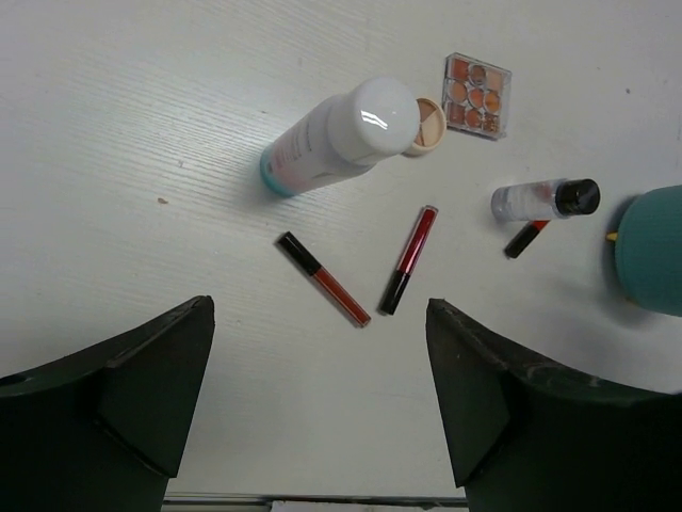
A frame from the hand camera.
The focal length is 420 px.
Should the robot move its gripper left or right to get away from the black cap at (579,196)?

left

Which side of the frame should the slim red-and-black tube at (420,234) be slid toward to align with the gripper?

left

